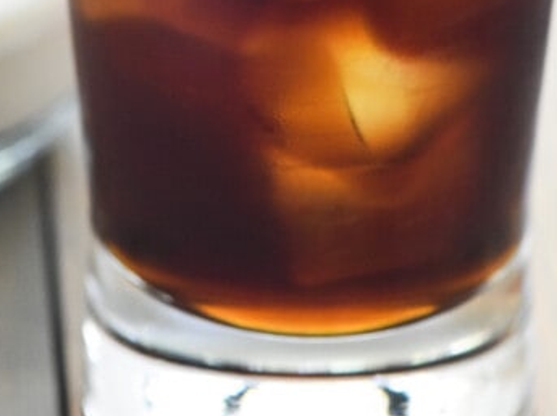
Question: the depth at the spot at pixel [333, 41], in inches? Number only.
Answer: 18.2

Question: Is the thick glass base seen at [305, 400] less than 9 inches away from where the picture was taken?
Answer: No.

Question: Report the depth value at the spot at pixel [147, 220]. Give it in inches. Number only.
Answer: 19.3

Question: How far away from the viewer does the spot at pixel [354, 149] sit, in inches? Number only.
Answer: 18.6

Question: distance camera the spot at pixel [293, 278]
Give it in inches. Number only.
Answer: 18.9

